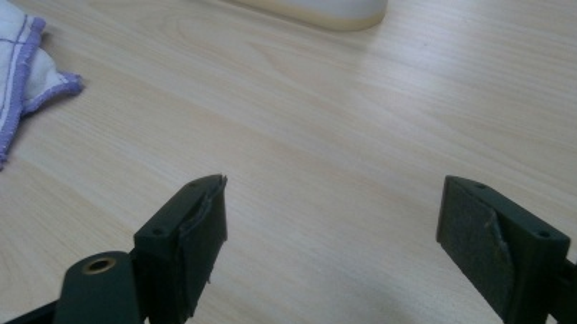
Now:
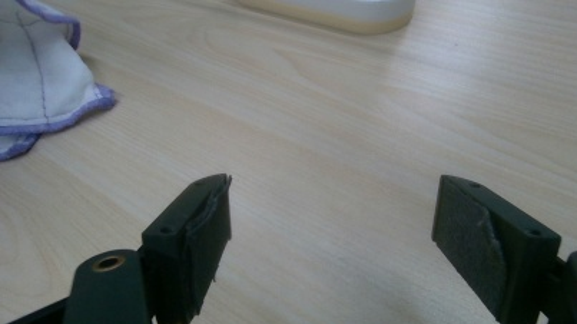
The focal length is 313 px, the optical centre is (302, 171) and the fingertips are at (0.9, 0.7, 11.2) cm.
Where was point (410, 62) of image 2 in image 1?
[381, 59]
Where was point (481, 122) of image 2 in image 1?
[448, 120]
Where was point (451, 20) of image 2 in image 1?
[421, 21]
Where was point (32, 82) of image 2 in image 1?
out of view
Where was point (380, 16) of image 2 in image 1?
[353, 13]
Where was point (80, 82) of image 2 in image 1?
[40, 68]
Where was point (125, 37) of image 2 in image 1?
[91, 24]
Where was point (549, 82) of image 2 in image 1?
[508, 83]
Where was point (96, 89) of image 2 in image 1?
[60, 75]
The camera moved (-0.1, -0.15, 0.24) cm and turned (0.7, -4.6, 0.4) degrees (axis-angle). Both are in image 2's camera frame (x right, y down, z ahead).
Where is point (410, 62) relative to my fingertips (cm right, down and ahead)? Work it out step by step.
Match in image 1: (381, 59)
Lens distortion: small
Corrected for the turn = (381, 59) rotated by (-0.7, 4.6, -0.4) degrees = (407, 60)
Disparity in x = 407 - 410 = -3 px, too small to triangulate
Depth by eye: about 20.9 cm
Right of the camera = (x - centre x) * depth / focal length = (410 - 302) * 20.9 / 313 = 7.2 cm
Down from the camera = (y - centre y) * depth / focal length = (62 - 171) * 20.9 / 313 = -7.3 cm
Offset = (right, down, depth) - fingertips = (7.2, -7.3, 20.9) - (0.9, 0.7, 11.2) = (6.3, -8.0, 9.7) cm
Between the fingers? no
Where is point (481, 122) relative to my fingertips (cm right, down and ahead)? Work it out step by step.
Match in image 1: (448, 120)
Lens distortion: small
Corrected for the turn = (448, 120) rotated by (-0.7, 4.6, -0.4) degrees = (479, 121)
Disparity in x = 479 - 481 = -2 px, too small to triangulate
Depth by eye: about 17.4 cm
Right of the camera = (x - centre x) * depth / focal length = (481 - 302) * 17.4 / 313 = 10.0 cm
Down from the camera = (y - centre y) * depth / focal length = (122 - 171) * 17.4 / 313 = -2.7 cm
Offset = (right, down, depth) - fingertips = (10.0, -2.7, 17.4) - (0.9, 0.7, 11.2) = (9.1, -3.4, 6.2) cm
Between the fingers? no
